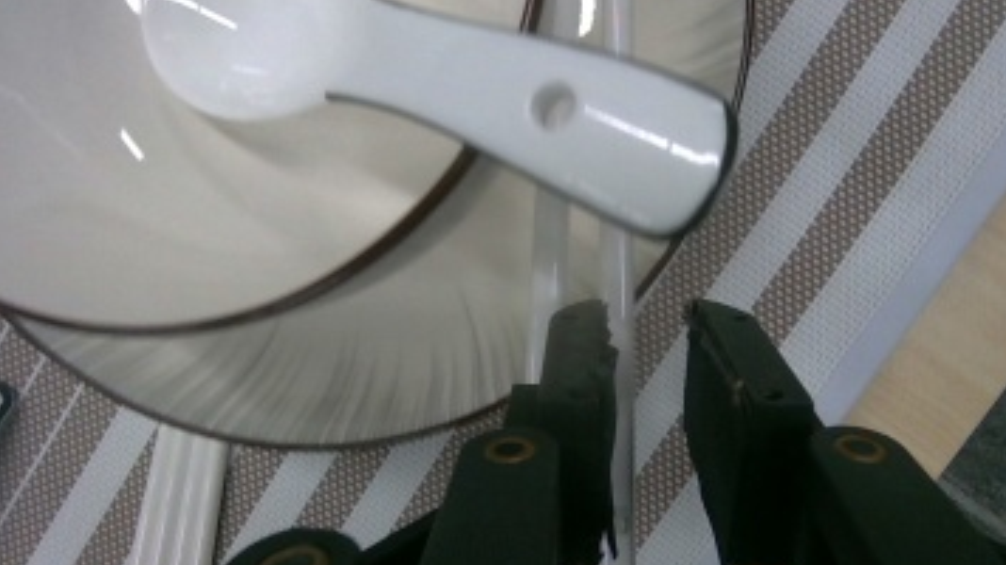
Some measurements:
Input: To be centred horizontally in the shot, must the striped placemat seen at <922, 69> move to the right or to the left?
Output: left
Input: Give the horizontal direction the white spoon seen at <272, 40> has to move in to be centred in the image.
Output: right
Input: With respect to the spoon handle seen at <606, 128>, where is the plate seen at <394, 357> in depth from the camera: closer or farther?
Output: farther
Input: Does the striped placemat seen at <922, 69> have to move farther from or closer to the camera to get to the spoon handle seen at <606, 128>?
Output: closer
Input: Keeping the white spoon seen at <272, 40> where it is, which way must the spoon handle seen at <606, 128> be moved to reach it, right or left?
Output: left
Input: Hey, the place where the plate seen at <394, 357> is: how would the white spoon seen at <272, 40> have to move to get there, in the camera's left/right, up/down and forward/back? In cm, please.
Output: right by 1.6 centimetres, down by 6.4 centimetres, forward by 2.5 centimetres
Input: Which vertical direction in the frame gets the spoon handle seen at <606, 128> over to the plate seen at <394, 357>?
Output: down
